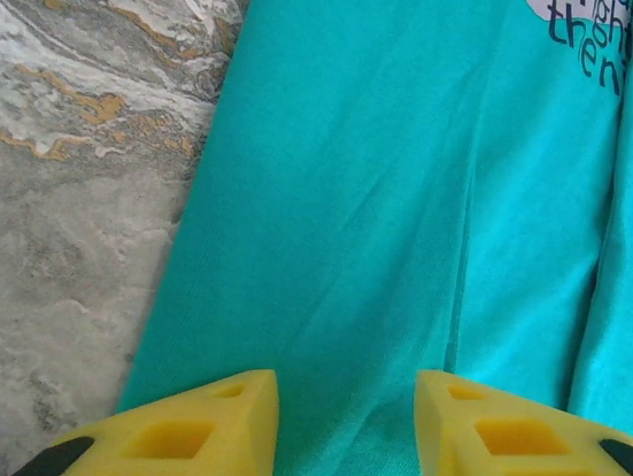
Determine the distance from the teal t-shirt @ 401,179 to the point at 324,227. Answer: About 2.6 cm, straight-line.
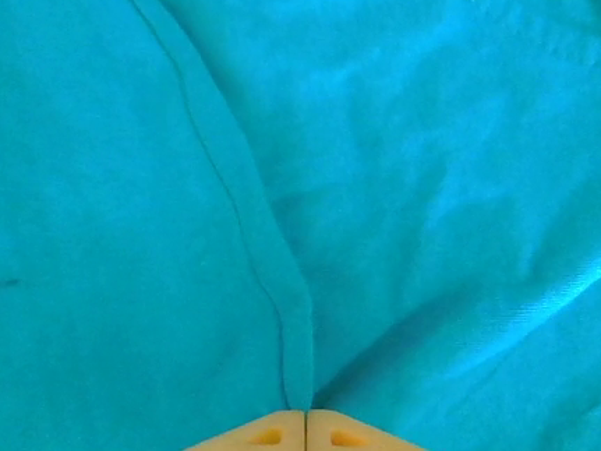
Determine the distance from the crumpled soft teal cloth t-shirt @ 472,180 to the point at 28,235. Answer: About 10.0 cm, straight-line.
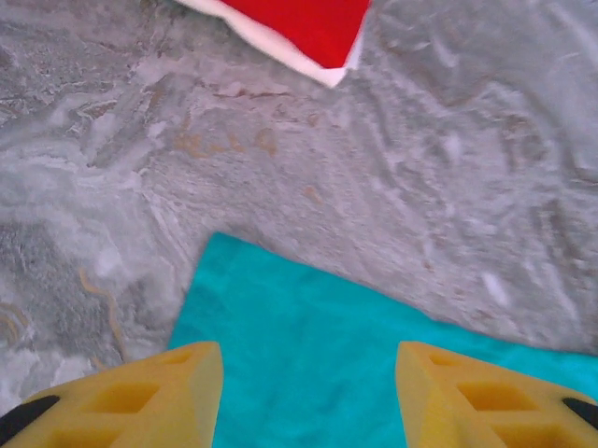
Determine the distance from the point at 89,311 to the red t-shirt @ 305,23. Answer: About 17.7 cm, straight-line.
